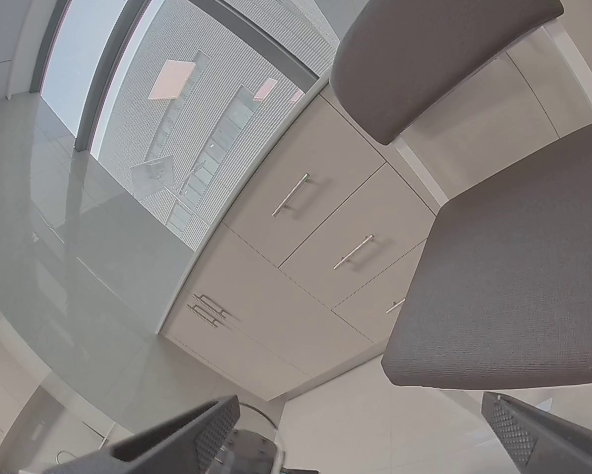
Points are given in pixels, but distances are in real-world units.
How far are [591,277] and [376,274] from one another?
0.608 metres

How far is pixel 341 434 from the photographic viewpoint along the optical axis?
77.1 centimetres

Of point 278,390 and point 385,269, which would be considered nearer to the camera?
point 385,269

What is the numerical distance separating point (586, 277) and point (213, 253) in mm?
877

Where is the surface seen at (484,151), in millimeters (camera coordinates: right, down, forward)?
(420, -214, 479)

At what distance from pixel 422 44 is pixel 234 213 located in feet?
1.998

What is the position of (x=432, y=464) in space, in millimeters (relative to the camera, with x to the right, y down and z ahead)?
(312, 566, 422)

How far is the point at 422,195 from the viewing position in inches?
22.58

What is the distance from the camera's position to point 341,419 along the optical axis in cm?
83.6

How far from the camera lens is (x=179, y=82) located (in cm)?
111.6

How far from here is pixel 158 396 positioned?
0.968m

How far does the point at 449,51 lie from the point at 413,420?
87.9 centimetres

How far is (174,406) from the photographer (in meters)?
0.976

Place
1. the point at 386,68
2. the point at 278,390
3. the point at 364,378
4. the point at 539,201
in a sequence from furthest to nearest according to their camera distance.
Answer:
the point at 278,390 → the point at 364,378 → the point at 386,68 → the point at 539,201

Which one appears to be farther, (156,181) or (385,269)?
(156,181)

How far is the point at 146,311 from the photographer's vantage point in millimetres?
1203

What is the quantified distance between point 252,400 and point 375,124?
136.3 centimetres

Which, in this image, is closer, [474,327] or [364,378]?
[474,327]

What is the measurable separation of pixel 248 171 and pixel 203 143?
69.9 cm

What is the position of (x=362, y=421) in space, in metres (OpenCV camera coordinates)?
(0.207, 0.648, 0.744)

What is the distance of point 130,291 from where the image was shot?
1213 millimetres

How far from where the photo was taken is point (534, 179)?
0.816 ft

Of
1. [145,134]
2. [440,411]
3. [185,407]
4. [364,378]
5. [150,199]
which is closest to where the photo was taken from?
[440,411]
